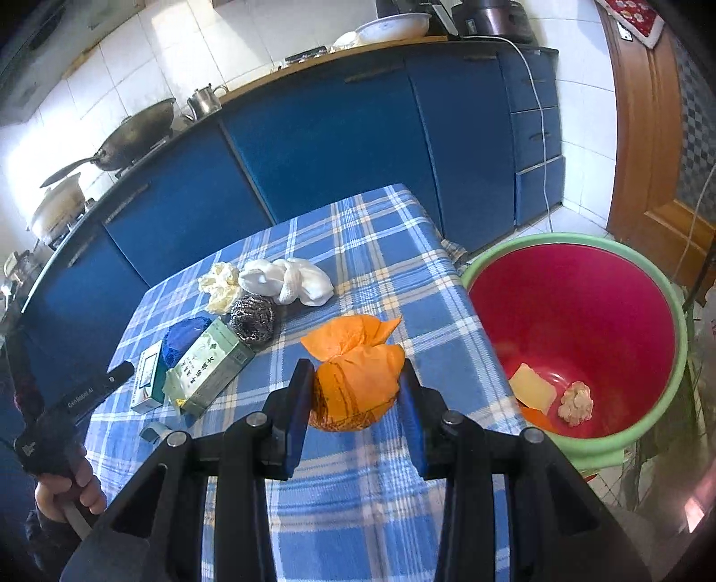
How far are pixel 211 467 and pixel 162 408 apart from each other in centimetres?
24.7

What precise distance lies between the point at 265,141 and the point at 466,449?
636 millimetres

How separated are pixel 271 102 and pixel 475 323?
1.918ft

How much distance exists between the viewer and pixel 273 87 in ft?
1.451

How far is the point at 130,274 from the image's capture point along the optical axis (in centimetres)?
53.7

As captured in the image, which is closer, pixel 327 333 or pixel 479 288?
pixel 327 333

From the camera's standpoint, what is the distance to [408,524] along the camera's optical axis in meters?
0.107

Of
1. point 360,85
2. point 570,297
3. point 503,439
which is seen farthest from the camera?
point 360,85

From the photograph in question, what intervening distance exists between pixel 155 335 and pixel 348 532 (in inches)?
15.01

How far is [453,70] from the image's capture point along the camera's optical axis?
1.762 feet

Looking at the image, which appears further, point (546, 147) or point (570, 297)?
point (546, 147)

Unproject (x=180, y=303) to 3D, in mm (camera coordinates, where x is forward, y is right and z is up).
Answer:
(372, -277, -12)

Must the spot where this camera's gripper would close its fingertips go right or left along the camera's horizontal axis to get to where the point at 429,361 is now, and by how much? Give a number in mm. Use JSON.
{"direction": "right", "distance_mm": 49}

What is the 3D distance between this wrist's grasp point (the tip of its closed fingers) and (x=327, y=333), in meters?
0.023

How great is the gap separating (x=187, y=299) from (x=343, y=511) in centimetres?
37.3

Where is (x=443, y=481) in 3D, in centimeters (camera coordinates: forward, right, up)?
(11.9, 4.8, -10.1)

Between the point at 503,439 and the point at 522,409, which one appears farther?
the point at 522,409

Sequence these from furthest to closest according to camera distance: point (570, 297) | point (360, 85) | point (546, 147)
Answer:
point (546, 147)
point (360, 85)
point (570, 297)

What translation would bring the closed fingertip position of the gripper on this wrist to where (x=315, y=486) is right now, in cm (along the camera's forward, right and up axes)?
(1.0, -2.5, -8.1)

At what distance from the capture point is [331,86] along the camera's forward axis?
0.486 meters

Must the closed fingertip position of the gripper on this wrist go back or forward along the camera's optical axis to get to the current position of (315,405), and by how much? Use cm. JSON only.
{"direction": "back", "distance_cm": 2.2}

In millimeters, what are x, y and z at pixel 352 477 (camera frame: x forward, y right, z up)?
(138, -1, -107)

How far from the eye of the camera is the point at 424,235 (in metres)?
0.275

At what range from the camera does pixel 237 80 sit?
28.88 inches

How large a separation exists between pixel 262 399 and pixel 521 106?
1112 millimetres

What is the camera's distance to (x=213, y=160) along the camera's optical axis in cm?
49.6

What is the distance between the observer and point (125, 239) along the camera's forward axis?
1.608ft
